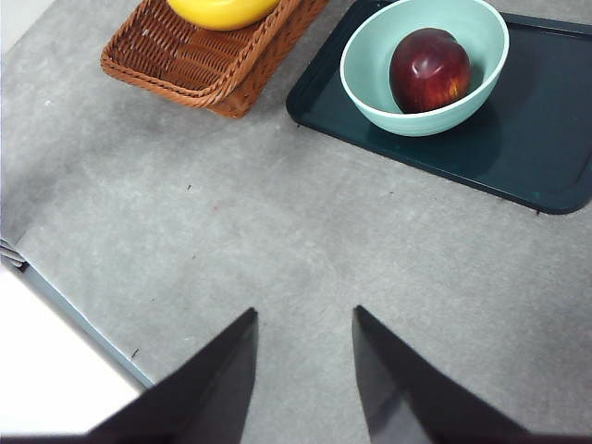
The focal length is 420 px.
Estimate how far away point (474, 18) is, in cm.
31.6
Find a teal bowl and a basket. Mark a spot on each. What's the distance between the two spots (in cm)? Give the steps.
Teal bowl: pixel (472, 20), depth ≈ 32.0 cm
Basket: pixel (196, 67), depth ≈ 47.3 cm
Difference across the image ≈ 25.0 cm
Depth difference = 47.3 - 32.0 = 15.3 cm
Straight-line distance = √(difference across the image² + depth difference²) = √(25.0² + 15.3²) = 29.3 cm
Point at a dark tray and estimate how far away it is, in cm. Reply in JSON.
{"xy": [523, 150], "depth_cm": 31.1}
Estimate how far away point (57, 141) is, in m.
0.516
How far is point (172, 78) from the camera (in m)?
0.478
